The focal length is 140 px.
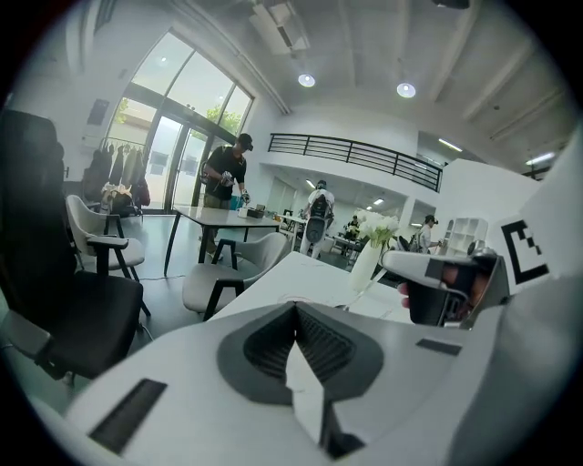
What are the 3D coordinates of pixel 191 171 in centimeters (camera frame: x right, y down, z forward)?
(-260.6, -164.3, 296.2)

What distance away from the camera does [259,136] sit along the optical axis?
4055mm

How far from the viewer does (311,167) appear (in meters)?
4.00

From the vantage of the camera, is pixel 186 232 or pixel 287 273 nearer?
pixel 287 273

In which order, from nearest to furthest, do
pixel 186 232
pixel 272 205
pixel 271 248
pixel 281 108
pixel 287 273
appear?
pixel 287 273, pixel 271 248, pixel 186 232, pixel 281 108, pixel 272 205

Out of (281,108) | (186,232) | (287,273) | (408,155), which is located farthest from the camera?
(281,108)

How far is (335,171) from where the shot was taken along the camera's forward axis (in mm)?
3745

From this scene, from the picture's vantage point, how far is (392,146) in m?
3.15

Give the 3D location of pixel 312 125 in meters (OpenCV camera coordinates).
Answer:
(0.740, -3.742, 3.960)

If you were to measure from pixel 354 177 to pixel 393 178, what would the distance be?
1.10 m

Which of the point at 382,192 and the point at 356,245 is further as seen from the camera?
the point at 382,192

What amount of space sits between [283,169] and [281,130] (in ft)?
4.94

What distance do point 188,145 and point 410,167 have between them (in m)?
6.06

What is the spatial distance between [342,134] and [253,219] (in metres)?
4.24

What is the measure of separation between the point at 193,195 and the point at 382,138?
5720mm

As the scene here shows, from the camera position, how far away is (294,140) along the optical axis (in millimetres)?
4234

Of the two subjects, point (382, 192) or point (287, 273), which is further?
point (382, 192)

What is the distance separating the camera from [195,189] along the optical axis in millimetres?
3210

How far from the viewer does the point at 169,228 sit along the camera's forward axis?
7.084ft

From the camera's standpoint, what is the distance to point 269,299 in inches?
12.33

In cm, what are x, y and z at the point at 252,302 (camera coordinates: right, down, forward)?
(-8.7, 15.5, 28.6)

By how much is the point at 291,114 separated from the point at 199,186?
4.16m

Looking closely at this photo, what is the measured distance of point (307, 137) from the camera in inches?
159.74
